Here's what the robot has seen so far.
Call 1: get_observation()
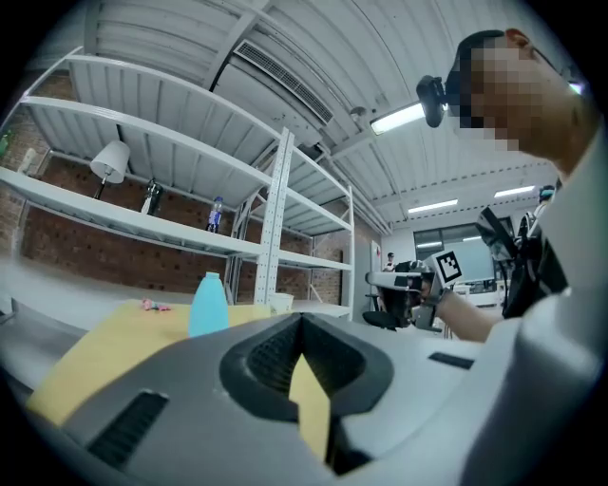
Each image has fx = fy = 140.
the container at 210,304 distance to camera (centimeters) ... 22.3
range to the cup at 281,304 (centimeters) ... 40.2
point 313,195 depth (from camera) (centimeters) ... 167.4
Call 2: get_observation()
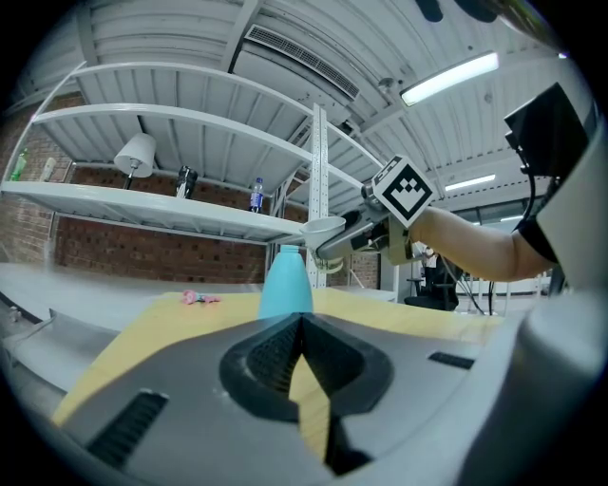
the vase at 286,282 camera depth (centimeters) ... 17.9
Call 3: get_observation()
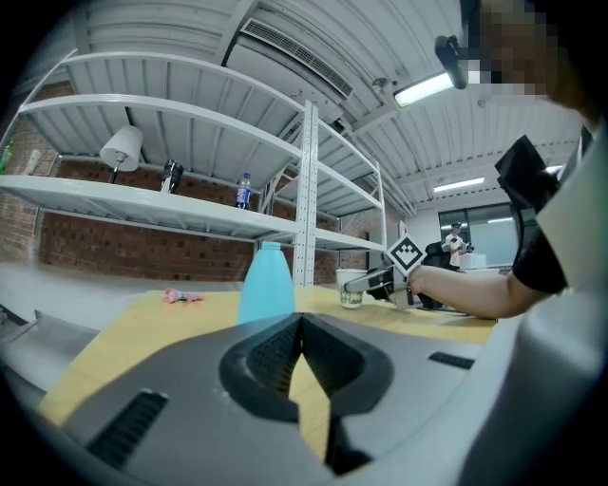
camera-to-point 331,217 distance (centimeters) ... 173.8
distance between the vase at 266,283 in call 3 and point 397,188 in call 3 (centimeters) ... 346.0
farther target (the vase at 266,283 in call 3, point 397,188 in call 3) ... point 397,188 in call 3
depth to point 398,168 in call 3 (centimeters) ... 256.8
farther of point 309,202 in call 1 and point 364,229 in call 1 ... point 364,229 in call 1
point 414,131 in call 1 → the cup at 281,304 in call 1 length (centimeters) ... 267.5
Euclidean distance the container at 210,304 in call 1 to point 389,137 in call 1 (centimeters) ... 266.7
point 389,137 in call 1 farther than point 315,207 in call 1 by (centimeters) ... 56.1
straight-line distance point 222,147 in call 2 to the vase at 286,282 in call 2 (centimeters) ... 86.9
